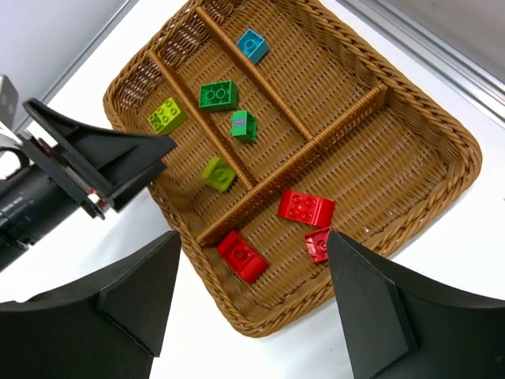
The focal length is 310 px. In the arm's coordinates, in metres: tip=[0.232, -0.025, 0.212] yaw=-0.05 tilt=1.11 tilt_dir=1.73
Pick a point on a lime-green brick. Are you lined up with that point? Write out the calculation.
Lime-green brick: pixel (169, 116)
Where the gripper would land, going straight down: (330, 250)
Gap right in the picture: about -0.206 m
Gap up in the picture: about 0.186 m
Picture right, in the arm's axes = (cos(yaw), sin(yaw)) = (cos(-0.05), sin(-0.05)) = (0.999, -0.050)
Picture up, in the arm's axes = (-sin(yaw), cos(yaw)) = (0.050, 0.999)
Move = gap right * picture right + gap up * picture up = -0.206 * (0.999, -0.050) + 0.186 * (0.050, 0.999) = (-0.196, 0.196) m
New position = tip + move = (0.232, -0.025) + (-0.196, 0.196) = (0.036, 0.171) m
Distance to move = sqrt((-0.196)^2 + 0.196^2) = 0.277 m
Lined up (within 0.02 m)? 0.277 >= 0.02, so no
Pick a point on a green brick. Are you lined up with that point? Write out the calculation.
Green brick: pixel (218, 96)
Where the gripper would land, going straight down: (330, 250)
Gap right in the picture: about -0.129 m
Gap up in the picture: about 0.201 m
Picture right, in the arm's axes = (cos(yaw), sin(yaw)) = (cos(-0.05), sin(-0.05)) = (0.999, -0.050)
Picture up, in the arm's axes = (-sin(yaw), cos(yaw)) = (0.050, 0.999)
Move = gap right * picture right + gap up * picture up = -0.129 * (0.999, -0.050) + 0.201 * (0.050, 0.999) = (-0.119, 0.207) m
New position = tip + move = (0.232, -0.025) + (-0.119, 0.207) = (0.113, 0.182) m
Distance to move = sqrt((-0.119)^2 + 0.207^2) = 0.239 m
Lined up (within 0.02 m)? 0.239 >= 0.02, so no
